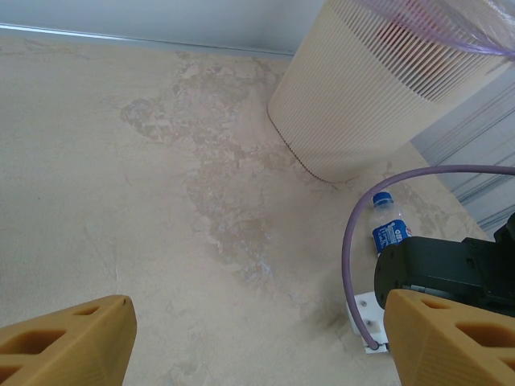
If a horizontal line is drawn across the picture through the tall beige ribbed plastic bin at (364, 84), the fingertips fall below it.
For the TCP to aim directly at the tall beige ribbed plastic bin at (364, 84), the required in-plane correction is 13.6 cm right and 1.9 cm up.
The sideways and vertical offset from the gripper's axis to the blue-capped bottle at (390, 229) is 19.9 cm right and 18.3 cm down.
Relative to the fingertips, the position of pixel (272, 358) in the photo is lower.
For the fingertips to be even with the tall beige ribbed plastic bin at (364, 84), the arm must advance 34.6 cm.
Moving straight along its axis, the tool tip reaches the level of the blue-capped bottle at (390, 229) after 32.4 cm.
